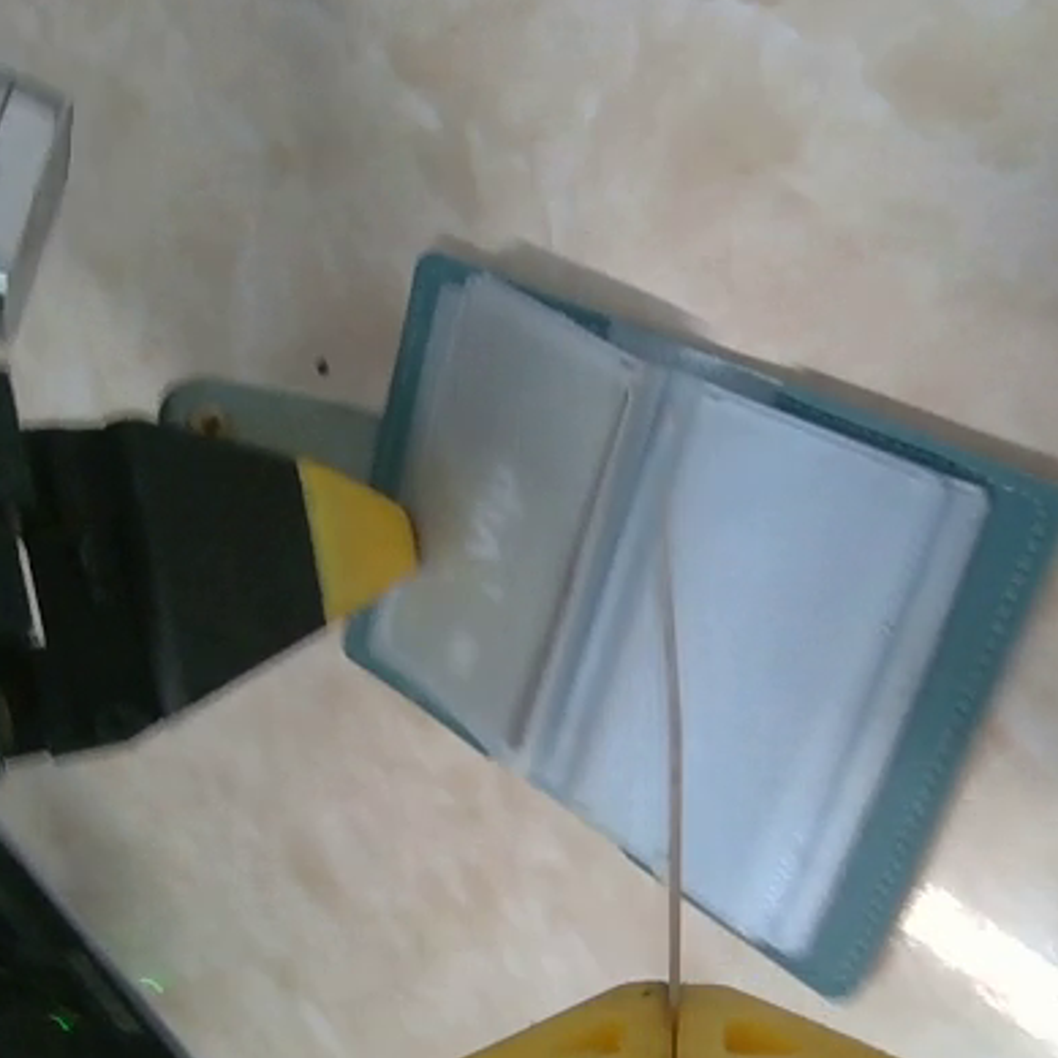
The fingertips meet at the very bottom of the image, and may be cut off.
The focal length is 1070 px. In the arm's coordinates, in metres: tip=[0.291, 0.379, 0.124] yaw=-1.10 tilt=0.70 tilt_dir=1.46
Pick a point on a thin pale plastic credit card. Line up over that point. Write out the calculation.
Thin pale plastic credit card: at (673, 762)
Going straight down, the gripper lands at: (1045, 796)
Gap right in the image ≈ -0.072 m
Gap up in the image ≈ -0.001 m
Image right, in the arm's axes = (cos(yaw), sin(yaw)) = (cos(-1.10), sin(-1.10)) = (0.454, -0.891)
Image up, in the arm's axes = (-sin(yaw), cos(yaw)) = (0.891, 0.454)
Move = gap right × image right + gap up × image up = -0.072 × (0.454, -0.891) + (-0.001) × (0.891, 0.454) = (-0.034, 0.064) m
New position = tip + move = (0.291, 0.379) + (-0.034, 0.064) = (0.257, 0.443) m
Distance to move = √((-0.034)² + 0.064²) = 0.072 m
Lined up before the move (within 0.02 m)? 0.072 ≥ 0.02, so no
